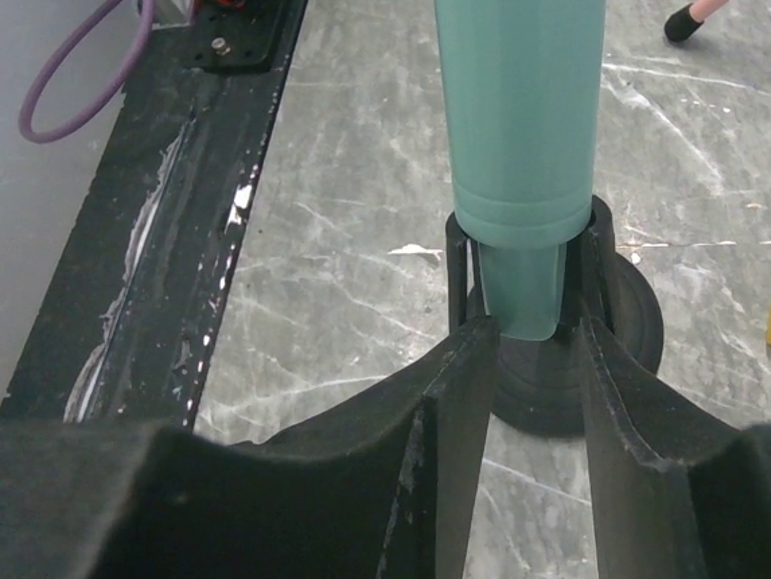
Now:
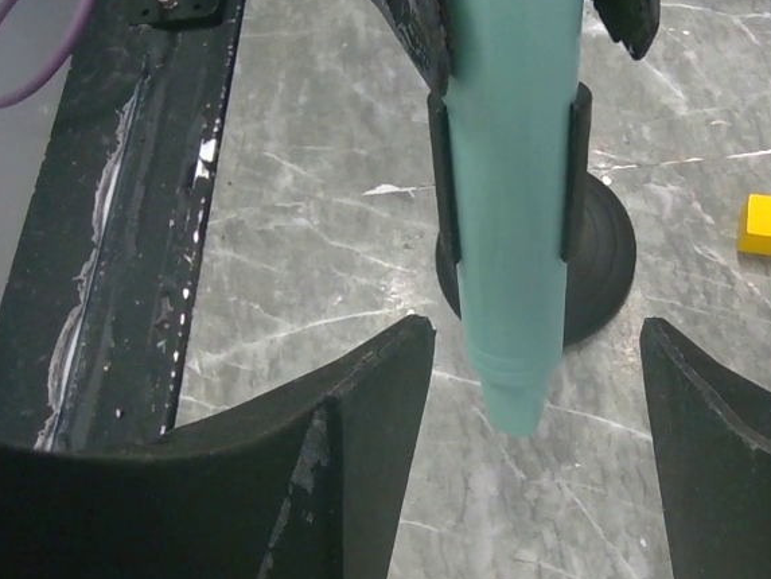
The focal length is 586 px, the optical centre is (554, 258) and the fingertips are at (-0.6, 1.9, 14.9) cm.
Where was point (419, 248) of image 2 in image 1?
[440, 313]
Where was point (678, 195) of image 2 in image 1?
[708, 279]
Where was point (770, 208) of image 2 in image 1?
out of view
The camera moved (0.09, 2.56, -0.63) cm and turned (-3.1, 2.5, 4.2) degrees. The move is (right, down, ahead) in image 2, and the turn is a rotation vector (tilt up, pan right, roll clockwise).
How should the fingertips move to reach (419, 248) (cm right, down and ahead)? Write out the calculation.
Same point in image 1: (440, 313)
Lens distortion: small
Without the rotation = (440, 313) rotated by (3.1, -2.5, -4.2) degrees = (417, 291)
Disparity in y = 291 - 248 = 43 px
Pixels from centre = 291 - 258 = 33 px
Depth = (focal length × move down - pixels from centre × move ahead) / disparity = (586 × 2.56 - 33 × (-0.63)) / 43 = (1500.16 - (-20.79)) / 43 = 1520.95 / 43 = 35.4 cm
Right of the camera = (x - centre x) × depth / focal length = (419 - 554) × 35.4 / 586 = -8.2 cm
Down from the camera = (y - centre y) × depth / focal length = (248 - 258) × 35.4 / 586 = -0.6 cm
Offset = (right, down, depth) - fingertips = (-8.2, -0.6, 35.4) - (-0.6, 1.9, 14.9) = (-7.6, -2.5, 20.5) cm
Between the fingers? no
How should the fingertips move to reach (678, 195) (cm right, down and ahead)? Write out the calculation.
Same point in image 1: (708, 279)
Lens distortion: small
Without the rotation = (708, 279) rotated by (3.1, -2.5, -4.2) degrees = (681, 237)
Disparity in y = 237 - 195 = 42 px
Pixels from centre = 237 - 258 = -21 px
Depth = (focal length × move down - pixels from centre × move ahead) / disparity = (586 × 2.56 - (-21) × (-0.63)) / 42 = (1500.16 - 13.23) / 42 = 1486.93 / 42 = 35.4 cm
Right of the camera = (x - centre x) × depth / focal length = (678 - 554) × 35.4 / 586 = 7.5 cm
Down from the camera = (y - centre y) × depth / focal length = (195 - 258) × 35.4 / 586 = -3.8 cm
Offset = (right, down, depth) - fingertips = (7.5, -3.8, 35.4) - (-0.6, 1.9, 14.9) = (8.1, -5.7, 20.5) cm
Between the fingers? no
